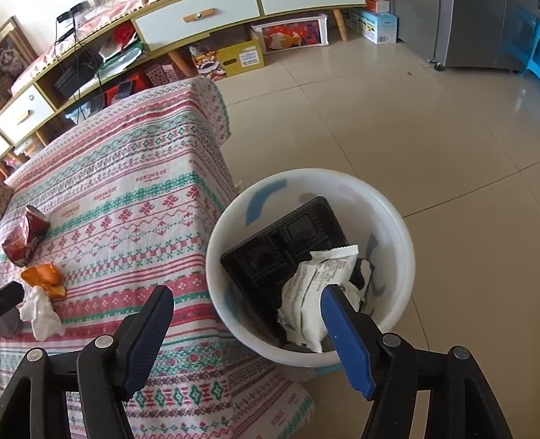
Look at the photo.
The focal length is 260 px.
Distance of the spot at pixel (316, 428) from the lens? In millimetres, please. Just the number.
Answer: 368
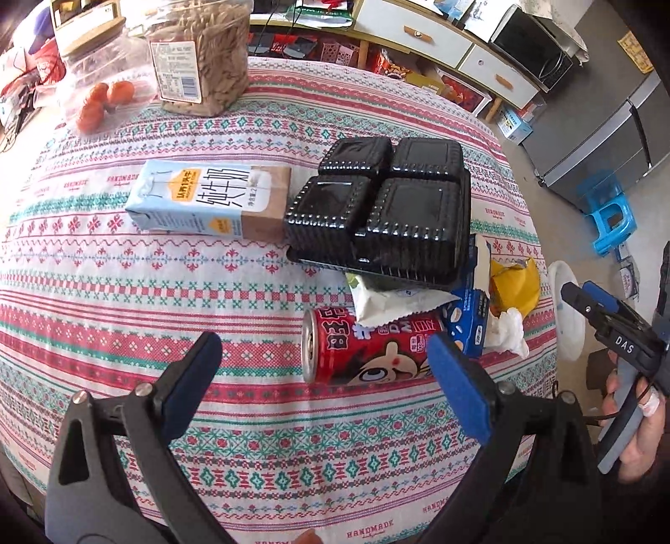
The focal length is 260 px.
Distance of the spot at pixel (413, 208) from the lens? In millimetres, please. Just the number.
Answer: 122
